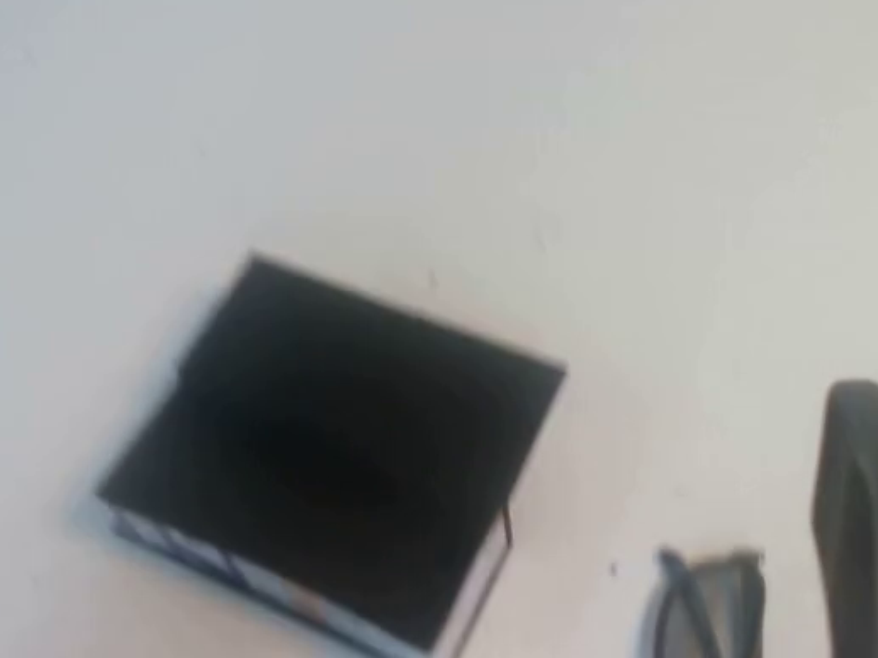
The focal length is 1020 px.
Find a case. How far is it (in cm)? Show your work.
Pixel: (338, 444)
Endpoints: (177, 377), (510, 532)
Size in the image = sqrt((510 - 177)^2 + (532 - 377)^2) = 367 px
Actual size: about 16.6 cm
Distance from the camera = focal length * actual size / size in the image = 1020 * 16.6 / 367 = 46.1 cm
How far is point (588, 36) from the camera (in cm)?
64.9
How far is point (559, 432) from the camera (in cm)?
48.0
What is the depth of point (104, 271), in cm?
55.6
